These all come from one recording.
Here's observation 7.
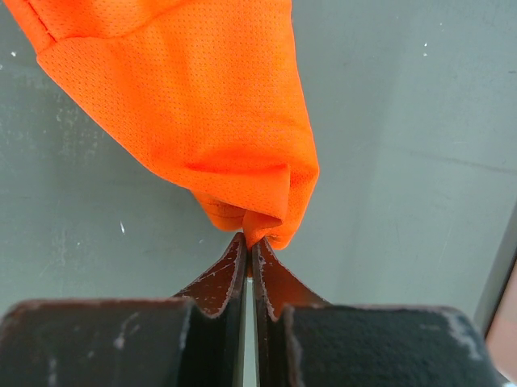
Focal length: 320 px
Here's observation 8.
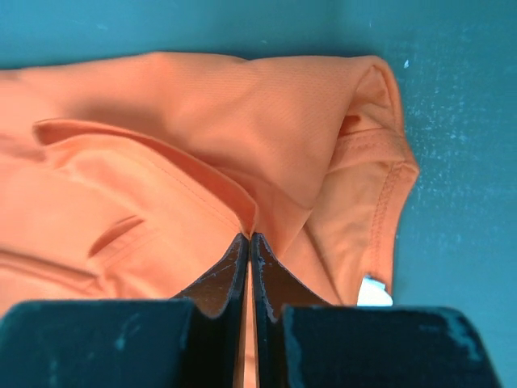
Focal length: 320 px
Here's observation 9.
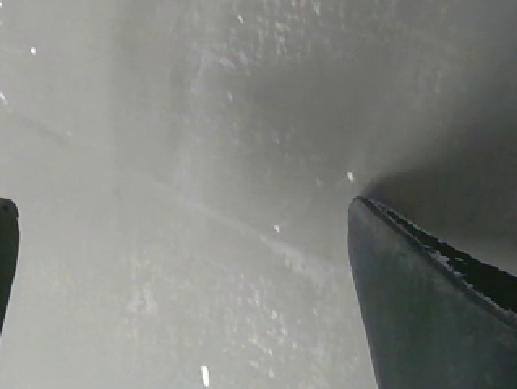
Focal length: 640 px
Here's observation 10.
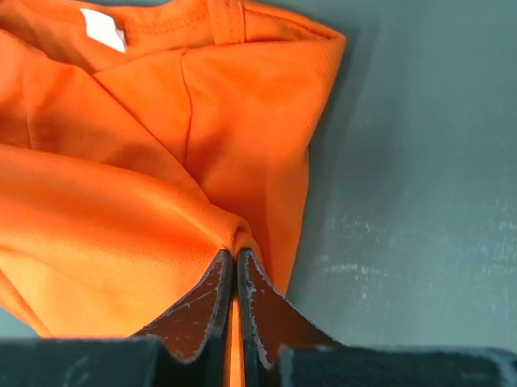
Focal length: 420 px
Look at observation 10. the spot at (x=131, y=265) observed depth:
16.3 centimetres
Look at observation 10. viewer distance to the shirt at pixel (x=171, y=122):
20.4 centimetres
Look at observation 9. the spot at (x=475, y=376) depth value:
9.1 centimetres
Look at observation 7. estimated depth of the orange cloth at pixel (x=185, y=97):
12.1 centimetres
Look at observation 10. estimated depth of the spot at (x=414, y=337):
19.5 centimetres
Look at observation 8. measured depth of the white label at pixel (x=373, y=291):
18.5 centimetres
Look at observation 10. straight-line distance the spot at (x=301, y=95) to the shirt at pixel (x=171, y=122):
6.7 centimetres
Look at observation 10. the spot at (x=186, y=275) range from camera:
15.7 centimetres
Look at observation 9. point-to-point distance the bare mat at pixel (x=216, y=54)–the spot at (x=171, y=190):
4.9 centimetres
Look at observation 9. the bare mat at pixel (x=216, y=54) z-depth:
16.0 centimetres
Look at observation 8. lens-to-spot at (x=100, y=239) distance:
23.1 centimetres
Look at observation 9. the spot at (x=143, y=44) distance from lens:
17.2 centimetres
